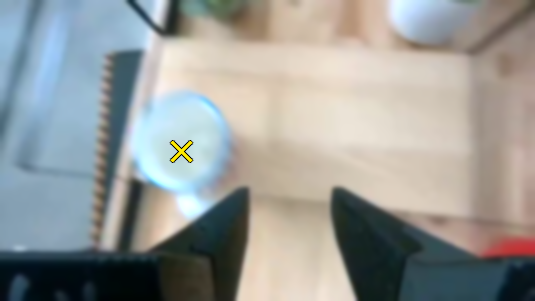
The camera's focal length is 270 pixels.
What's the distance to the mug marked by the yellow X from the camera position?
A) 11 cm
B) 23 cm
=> B
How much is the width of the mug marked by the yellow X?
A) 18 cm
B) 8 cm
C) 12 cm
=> B
